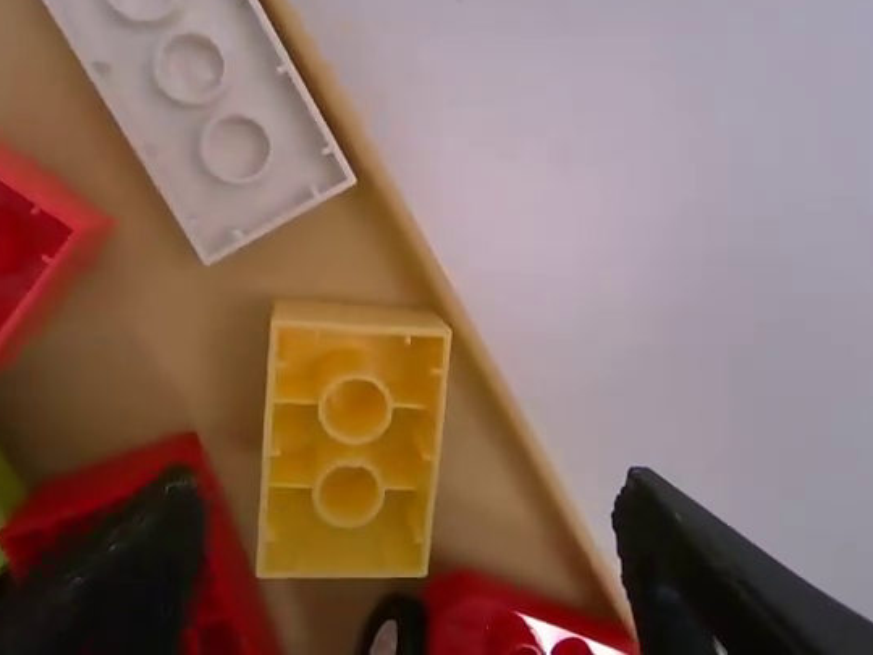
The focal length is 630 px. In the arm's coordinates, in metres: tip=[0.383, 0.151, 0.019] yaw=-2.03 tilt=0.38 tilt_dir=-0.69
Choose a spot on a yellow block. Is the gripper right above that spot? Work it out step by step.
Yellow block: at (351, 439)
Where the gripper would land: (398, 453)
Offset right in the picture ≈ -0.008 m
Offset up in the picture ≈ 0.005 m
Picture right, in the arm's axes = (cos(yaw), sin(yaw)) = (cos(-2.03), sin(-2.03)) = (-0.443, -0.896)
Picture up, in the arm's axes = (-sin(yaw), cos(yaw)) = (0.896, -0.443)
Move = offset right * picture right + offset up * picture up = -0.008 * (-0.443, -0.896) + 0.005 * (0.896, -0.443) = (0.008, 0.005) m
Target = tip + move = (0.383, 0.151) + (0.008, 0.005) = (0.391, 0.156) m
Length of the move = sqrt(0.008^2 + 0.005^2) = 0.009 m
Lined up (within 0.02 m)? 0.009 < 0.02, so yes
